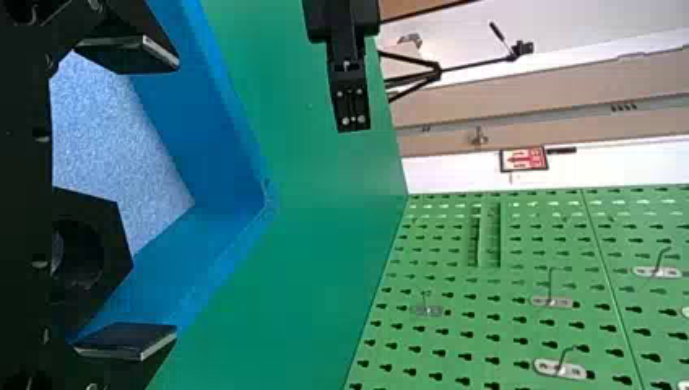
<question>Point to a blue bin, then give the depth in cm.</question>
<answer>(194, 138), 32.5 cm</answer>
